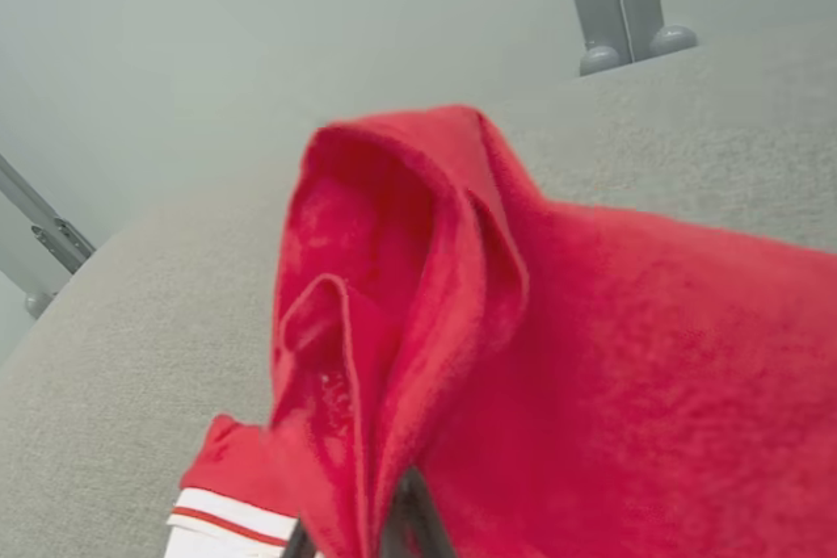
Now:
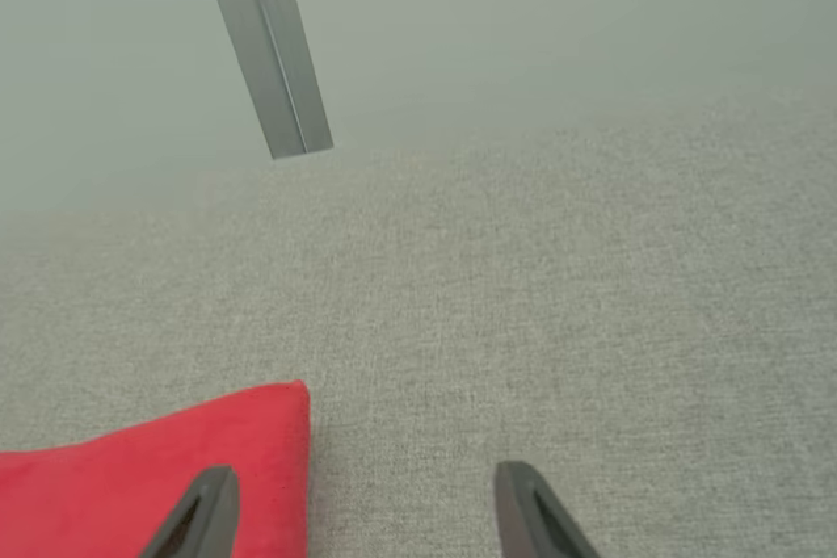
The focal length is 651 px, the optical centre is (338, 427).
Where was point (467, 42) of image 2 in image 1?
out of view
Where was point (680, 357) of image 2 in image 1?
out of view
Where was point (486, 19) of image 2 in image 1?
out of view
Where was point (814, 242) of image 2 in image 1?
out of view
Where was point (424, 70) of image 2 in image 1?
out of view
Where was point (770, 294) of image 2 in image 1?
out of view
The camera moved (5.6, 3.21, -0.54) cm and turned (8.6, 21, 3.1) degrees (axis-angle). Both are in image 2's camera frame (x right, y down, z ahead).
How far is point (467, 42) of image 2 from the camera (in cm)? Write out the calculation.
Match in image 1: out of view, so can't triangulate
Depth ≈ 60.5 cm
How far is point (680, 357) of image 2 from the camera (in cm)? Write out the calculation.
Match in image 1: out of view, so can't triangulate
Depth ≈ 20.5 cm
